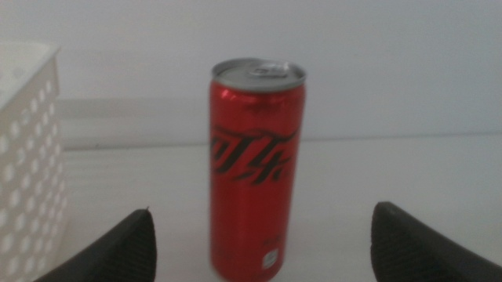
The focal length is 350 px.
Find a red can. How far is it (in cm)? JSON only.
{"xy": [256, 95], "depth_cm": 18.3}
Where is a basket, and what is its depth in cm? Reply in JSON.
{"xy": [34, 200], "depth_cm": 22.2}
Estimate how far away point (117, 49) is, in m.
0.369
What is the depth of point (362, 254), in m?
0.297
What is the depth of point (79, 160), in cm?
39.1
